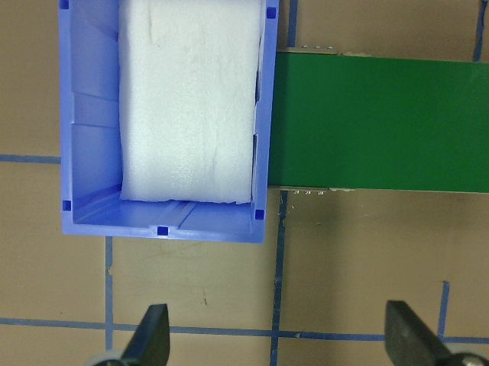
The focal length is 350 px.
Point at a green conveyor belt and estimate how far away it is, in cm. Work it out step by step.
Pixel: (361, 122)
Opposite edges: (378, 188), (383, 59)
Size in pixels = sqrt((383 - 378)^2 + (188 - 59)^2) = 129 px
Actual size: about 14.5 cm
Depth = focal length * actual size / size in pixels = 350 * 14.5 / 129 = 39.3 cm
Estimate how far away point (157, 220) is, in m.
0.371
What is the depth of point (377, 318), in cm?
51.0
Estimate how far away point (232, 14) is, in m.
0.426
